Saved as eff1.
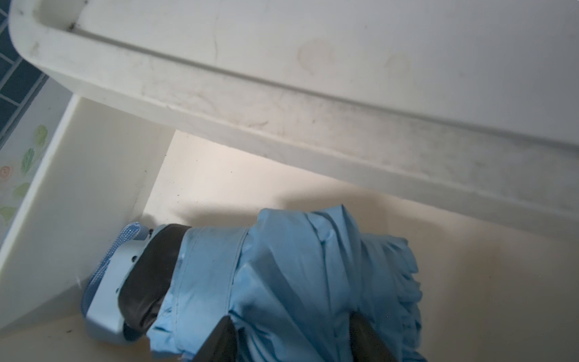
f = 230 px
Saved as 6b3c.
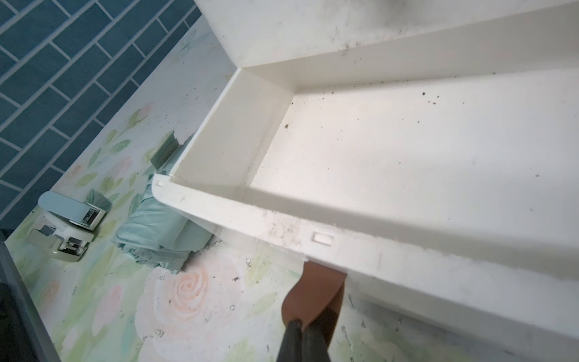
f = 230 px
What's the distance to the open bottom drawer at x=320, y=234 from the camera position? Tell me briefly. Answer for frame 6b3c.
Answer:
The depth is 90 mm.
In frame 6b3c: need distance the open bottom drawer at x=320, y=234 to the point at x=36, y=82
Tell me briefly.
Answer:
That's roughly 657 mm.
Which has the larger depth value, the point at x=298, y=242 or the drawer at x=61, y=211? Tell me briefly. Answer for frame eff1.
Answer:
It's the drawer at x=61, y=211.
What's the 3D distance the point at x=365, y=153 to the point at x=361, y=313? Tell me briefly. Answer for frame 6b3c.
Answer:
~97 mm
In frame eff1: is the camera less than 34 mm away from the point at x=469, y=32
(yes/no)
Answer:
no
